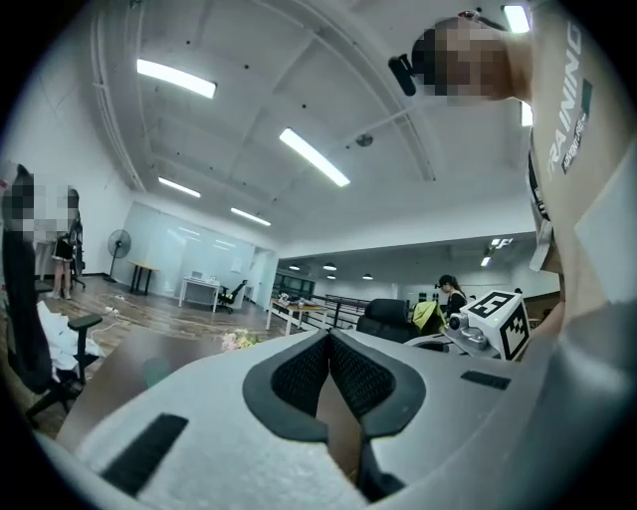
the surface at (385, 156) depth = 2.33 m
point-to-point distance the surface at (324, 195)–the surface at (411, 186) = 2.12 m
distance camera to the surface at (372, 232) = 3.01 m
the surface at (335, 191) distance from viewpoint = 3.60 m
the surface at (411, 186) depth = 2.58 m
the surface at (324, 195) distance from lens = 3.83 m
